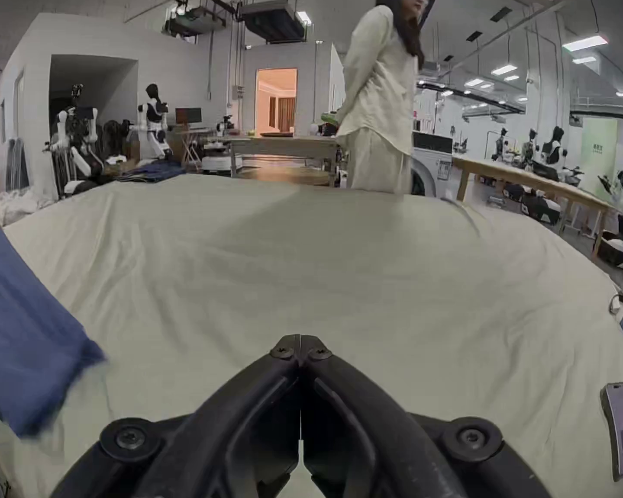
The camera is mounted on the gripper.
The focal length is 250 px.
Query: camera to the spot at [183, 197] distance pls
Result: about 71.3 centimeters
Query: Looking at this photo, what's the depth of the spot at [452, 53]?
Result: about 565.2 centimeters
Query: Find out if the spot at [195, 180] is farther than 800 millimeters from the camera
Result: yes
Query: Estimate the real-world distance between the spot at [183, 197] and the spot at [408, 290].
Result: about 70.2 centimeters
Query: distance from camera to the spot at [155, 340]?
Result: about 24.0 centimeters
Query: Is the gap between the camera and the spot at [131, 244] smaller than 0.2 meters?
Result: no
